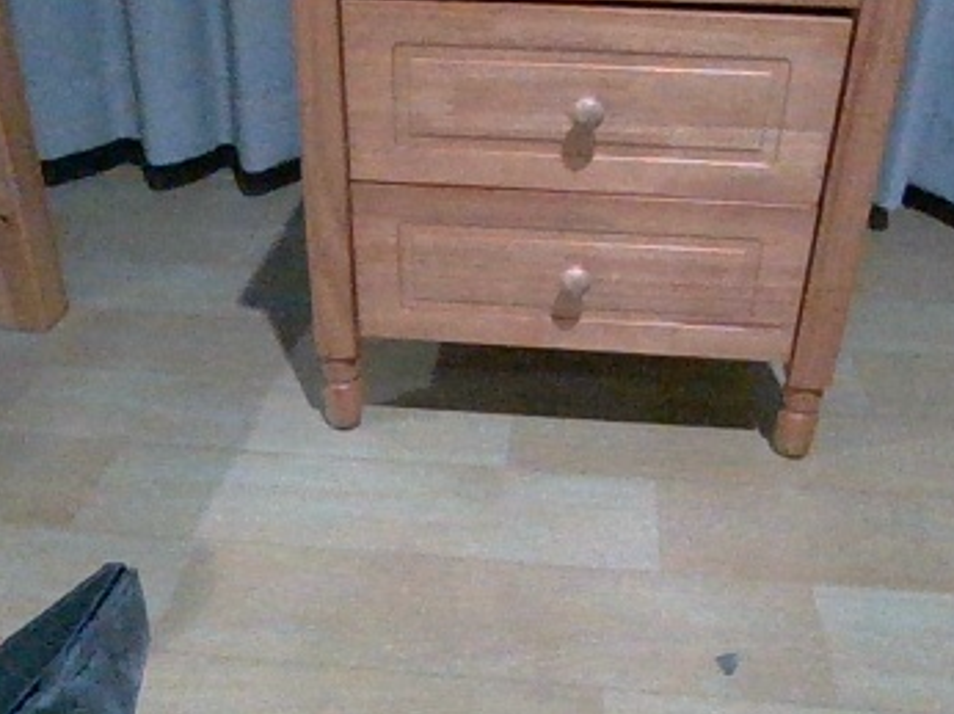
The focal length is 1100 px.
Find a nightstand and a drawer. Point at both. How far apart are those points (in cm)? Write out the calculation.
Nightstand: pixel (602, 56), depth ≈ 79.3 cm
Drawer: pixel (558, 97), depth ≈ 81.0 cm
Difference in the image plane ≈ 4.0 cm
Depth difference = 81.0 - 79.3 = 1.7 cm
Total distance = √(difference in the image plane² + depth difference²) = √(4.0² + 1.7²) = 4.3 cm
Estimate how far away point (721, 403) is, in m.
1.045
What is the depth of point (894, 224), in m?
1.390
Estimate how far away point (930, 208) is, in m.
1.428
